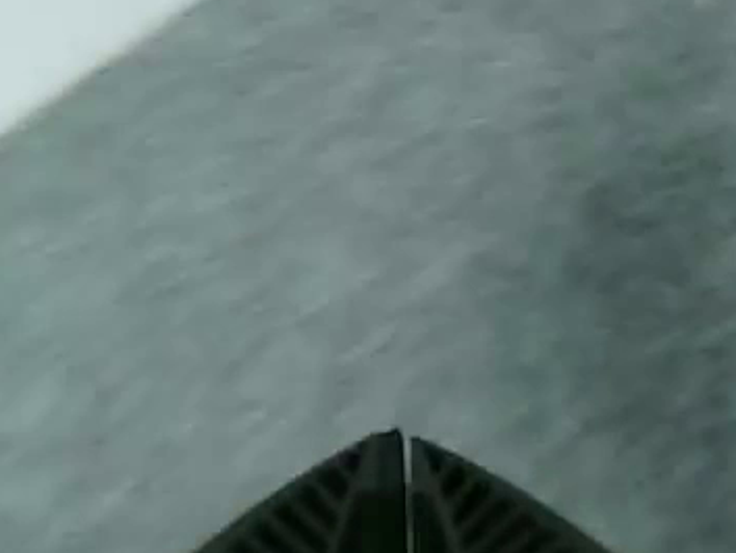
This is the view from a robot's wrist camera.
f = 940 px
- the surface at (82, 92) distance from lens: 39.8 cm
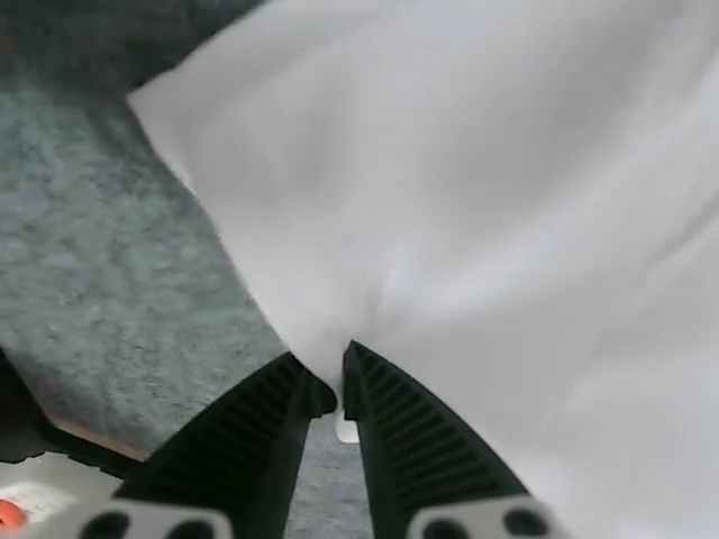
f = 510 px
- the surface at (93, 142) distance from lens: 12.6 cm
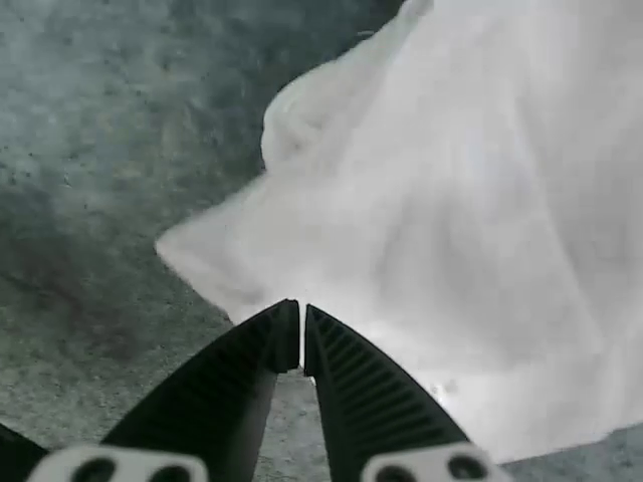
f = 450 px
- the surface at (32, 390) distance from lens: 21.1 cm
